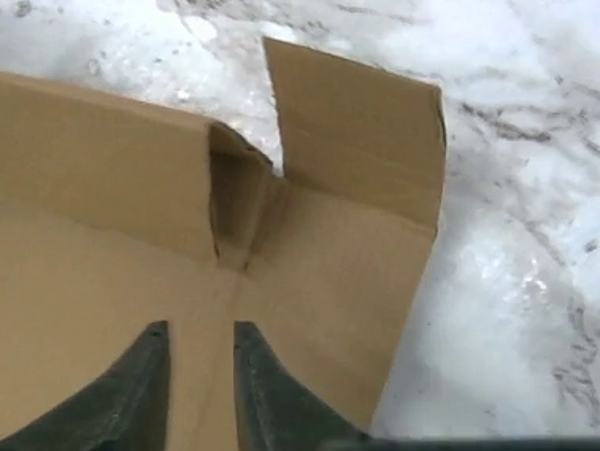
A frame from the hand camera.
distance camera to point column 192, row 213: 7.7 inches.
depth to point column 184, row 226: 8.1 inches.
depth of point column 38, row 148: 7.7 inches.
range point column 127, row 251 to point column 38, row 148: 2.3 inches.
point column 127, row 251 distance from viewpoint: 9.4 inches.
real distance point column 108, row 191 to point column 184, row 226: 1.1 inches.
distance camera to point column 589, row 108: 8.5 inches.
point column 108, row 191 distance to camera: 7.9 inches.
